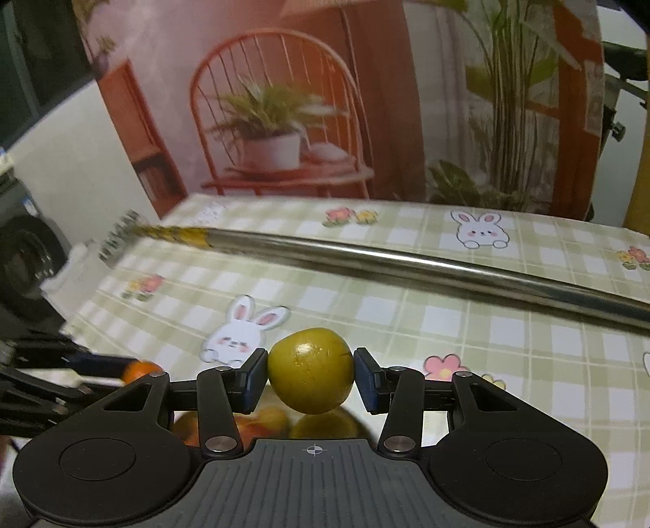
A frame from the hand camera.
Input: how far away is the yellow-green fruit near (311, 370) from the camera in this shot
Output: roughly 13.0 centimeters
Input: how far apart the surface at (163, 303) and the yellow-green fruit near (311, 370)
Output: roughly 32.4 centimeters
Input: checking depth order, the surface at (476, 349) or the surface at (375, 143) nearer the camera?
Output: the surface at (476, 349)
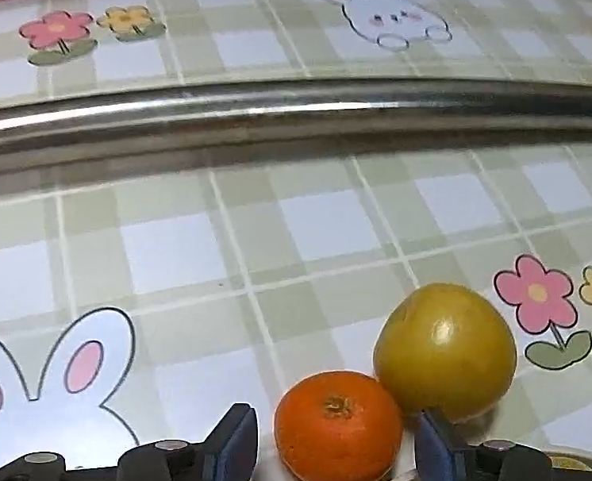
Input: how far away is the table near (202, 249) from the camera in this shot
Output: roughly 22.6 centimeters
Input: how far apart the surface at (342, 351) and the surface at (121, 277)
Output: roughly 8.5 centimeters
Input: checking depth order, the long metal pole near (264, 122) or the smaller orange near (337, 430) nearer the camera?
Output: the smaller orange
